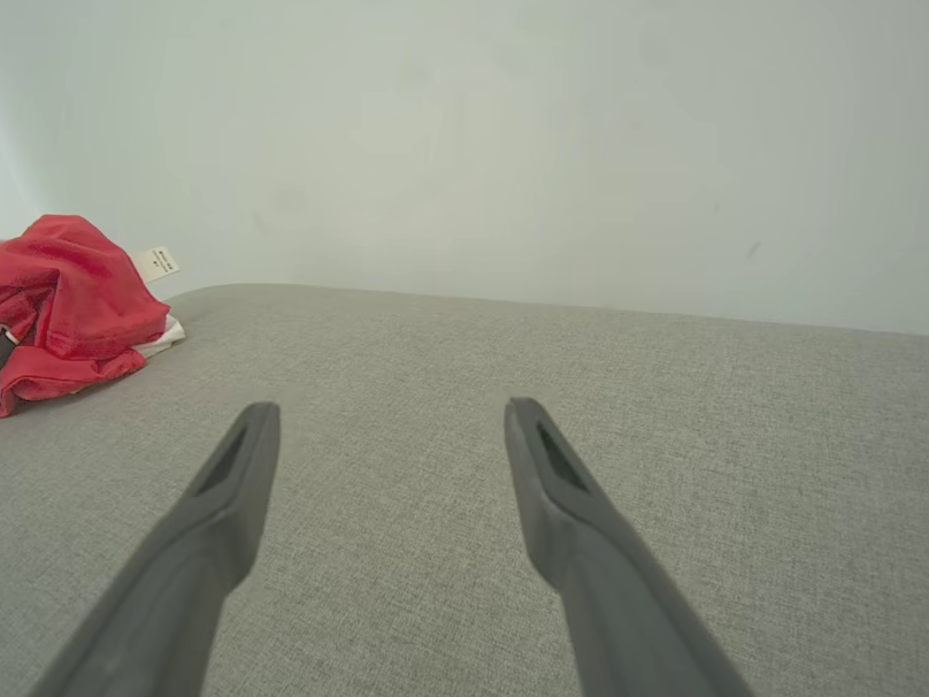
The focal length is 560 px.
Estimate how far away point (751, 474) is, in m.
0.227
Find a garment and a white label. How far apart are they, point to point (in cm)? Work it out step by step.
Garment: at (51, 328), depth ~ 39.4 cm
White label: at (153, 259), depth ~ 45.7 cm
Offset across the image ~ 7.8 cm
Depth offset = 45.7 - 39.4 = 6.3 cm
Straight-line distance = sqrt(offset across the image**2 + depth offset**2) = sqrt(7.8**2 + 6.3**2) = 10.0 cm
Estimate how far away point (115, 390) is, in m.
0.402
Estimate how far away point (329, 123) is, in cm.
62.4
